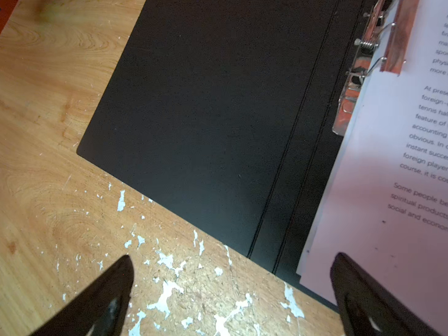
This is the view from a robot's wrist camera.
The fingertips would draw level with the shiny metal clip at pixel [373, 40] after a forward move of 106 millimetres.
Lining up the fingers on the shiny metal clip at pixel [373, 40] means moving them 105 millimetres to the right and 84 millimetres up.
